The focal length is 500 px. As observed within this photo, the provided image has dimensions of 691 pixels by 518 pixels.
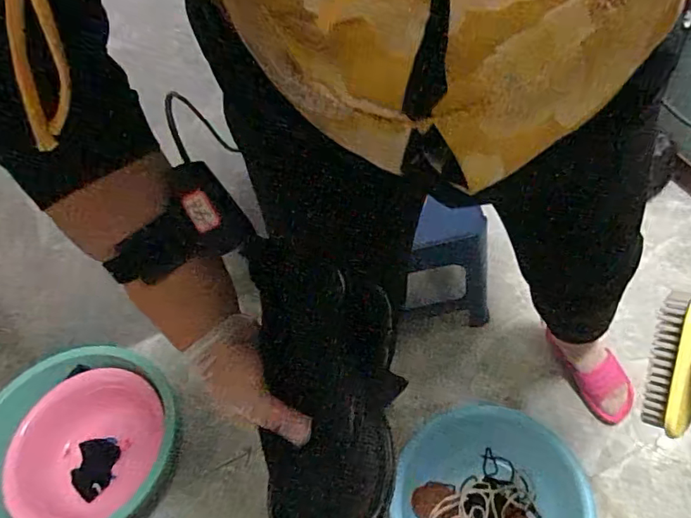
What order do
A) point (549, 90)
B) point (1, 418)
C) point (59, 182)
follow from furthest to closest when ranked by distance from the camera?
point (1, 418), point (59, 182), point (549, 90)

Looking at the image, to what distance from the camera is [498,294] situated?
1243mm

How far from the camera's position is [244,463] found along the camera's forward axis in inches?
40.91

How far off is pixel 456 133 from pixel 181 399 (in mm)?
959

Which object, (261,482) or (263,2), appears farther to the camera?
(261,482)

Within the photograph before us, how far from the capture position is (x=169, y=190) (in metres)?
0.396

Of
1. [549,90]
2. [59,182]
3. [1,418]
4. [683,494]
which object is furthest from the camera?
[1,418]

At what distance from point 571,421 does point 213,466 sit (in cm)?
78.7

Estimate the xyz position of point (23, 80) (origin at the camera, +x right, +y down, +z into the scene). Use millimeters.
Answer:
(-121, -66, 210)

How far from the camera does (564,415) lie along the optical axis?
1.048m

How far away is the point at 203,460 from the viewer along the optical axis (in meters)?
1.053

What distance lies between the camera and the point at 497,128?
1.093 ft

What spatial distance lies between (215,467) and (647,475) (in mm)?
903

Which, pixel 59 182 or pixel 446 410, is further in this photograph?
pixel 446 410

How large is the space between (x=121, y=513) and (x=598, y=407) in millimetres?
981

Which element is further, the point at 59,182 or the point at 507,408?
the point at 507,408

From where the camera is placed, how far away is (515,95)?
31.4 cm

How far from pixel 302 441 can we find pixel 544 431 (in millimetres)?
837

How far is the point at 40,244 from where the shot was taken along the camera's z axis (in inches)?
38.65

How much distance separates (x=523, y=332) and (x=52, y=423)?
1082 mm

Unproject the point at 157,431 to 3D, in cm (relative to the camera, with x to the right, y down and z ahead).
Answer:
(-41.5, 38.9, 110.8)

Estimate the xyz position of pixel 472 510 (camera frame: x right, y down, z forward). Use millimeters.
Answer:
(254, 502, 921)

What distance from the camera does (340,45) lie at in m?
0.275
